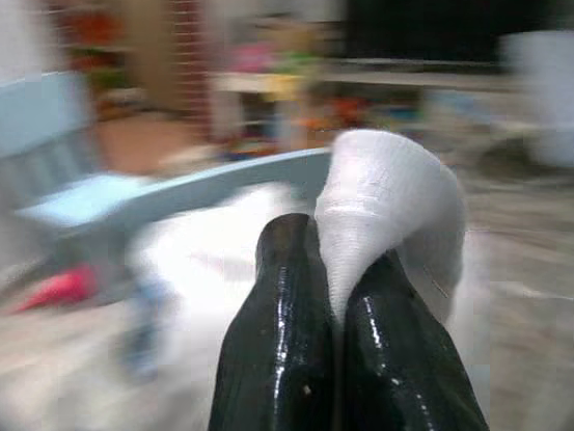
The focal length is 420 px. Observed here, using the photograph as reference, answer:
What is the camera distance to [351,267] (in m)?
0.069

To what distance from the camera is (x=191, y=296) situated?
34.6 cm

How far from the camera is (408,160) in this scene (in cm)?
8.7

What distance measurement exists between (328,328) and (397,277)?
1.5cm

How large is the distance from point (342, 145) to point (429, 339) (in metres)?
0.048

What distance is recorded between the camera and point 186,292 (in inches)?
13.80

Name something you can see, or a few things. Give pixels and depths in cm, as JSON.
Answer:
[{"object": "white cloth", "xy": [390, 204], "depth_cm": 7.9}]

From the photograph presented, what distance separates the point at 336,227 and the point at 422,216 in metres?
0.023

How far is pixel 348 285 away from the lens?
67 mm

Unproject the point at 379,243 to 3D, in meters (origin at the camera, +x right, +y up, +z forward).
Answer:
(0.016, -0.005, 0.074)

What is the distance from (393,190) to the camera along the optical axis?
8.1cm

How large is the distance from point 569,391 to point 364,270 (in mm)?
1152

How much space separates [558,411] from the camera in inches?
36.09

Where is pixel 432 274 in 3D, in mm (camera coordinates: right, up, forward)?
(32, -13, 94)

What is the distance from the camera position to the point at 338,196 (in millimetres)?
79
